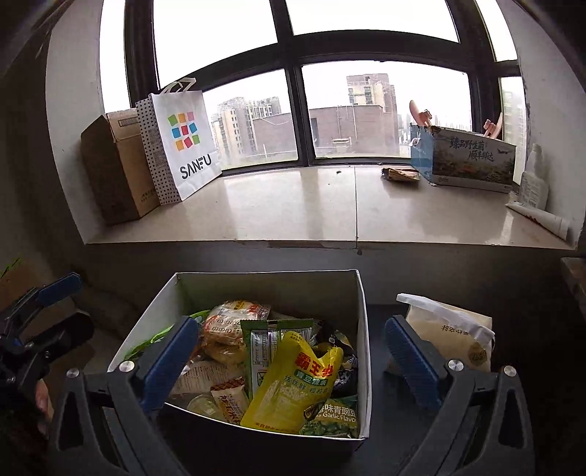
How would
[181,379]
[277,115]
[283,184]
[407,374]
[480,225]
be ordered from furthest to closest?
[277,115], [283,184], [480,225], [181,379], [407,374]

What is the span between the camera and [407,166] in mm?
688

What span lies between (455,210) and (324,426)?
1.460ft

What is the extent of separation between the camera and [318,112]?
0.715m

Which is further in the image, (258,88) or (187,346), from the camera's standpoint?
(258,88)

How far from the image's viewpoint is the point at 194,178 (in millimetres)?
750

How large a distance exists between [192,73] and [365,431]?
3.869 ft

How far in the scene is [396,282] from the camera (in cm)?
34.1

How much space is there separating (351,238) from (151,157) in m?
0.698

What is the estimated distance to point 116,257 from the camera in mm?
542

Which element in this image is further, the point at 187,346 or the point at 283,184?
the point at 283,184

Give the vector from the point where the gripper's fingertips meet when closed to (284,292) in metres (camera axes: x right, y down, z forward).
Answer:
(-0.007, 0.018, 0.189)

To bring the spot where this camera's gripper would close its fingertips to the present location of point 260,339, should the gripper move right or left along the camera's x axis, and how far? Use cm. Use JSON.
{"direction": "left", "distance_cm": 3.2}

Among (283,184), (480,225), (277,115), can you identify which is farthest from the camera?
(277,115)

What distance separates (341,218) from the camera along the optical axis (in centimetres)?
39.6

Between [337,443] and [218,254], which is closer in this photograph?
[337,443]

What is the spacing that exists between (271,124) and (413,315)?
831 millimetres

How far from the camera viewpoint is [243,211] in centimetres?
49.7

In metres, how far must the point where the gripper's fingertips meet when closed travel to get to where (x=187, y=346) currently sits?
0.061

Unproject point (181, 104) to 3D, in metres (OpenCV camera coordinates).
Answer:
(-0.394, -0.545, 0.623)

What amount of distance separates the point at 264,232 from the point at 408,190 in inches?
14.26

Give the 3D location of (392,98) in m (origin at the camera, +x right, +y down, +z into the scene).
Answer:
(0.377, -0.561, 0.611)

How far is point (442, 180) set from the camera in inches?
18.94

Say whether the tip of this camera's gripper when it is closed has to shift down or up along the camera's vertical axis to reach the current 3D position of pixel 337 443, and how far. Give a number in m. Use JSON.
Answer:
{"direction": "down", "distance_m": 0.112}

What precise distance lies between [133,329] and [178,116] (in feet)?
2.398

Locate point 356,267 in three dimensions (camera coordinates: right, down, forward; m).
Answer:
(0.108, 0.022, 0.347)

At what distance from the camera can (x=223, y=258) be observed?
0.412 m
